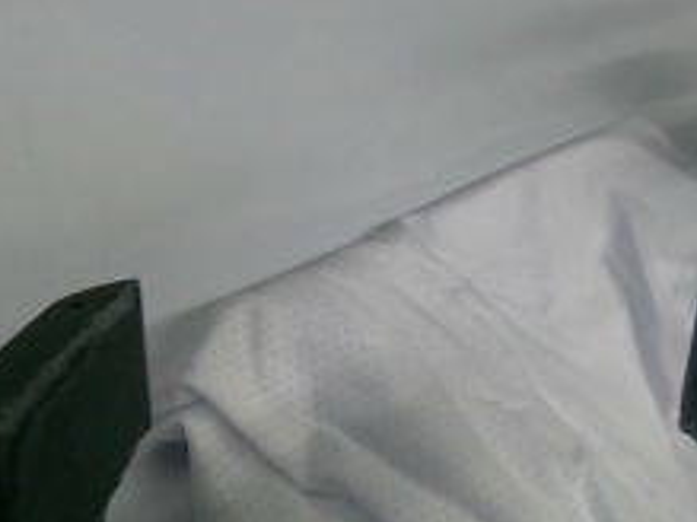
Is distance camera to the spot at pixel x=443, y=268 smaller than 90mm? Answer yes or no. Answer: no
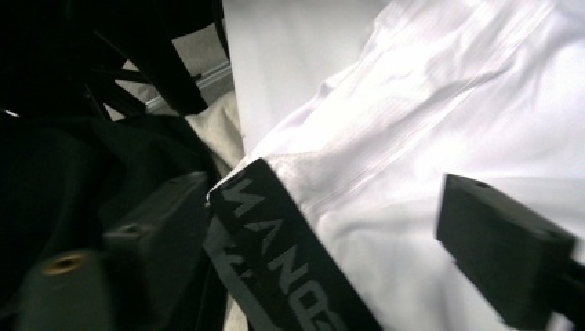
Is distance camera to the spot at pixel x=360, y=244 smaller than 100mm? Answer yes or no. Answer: no
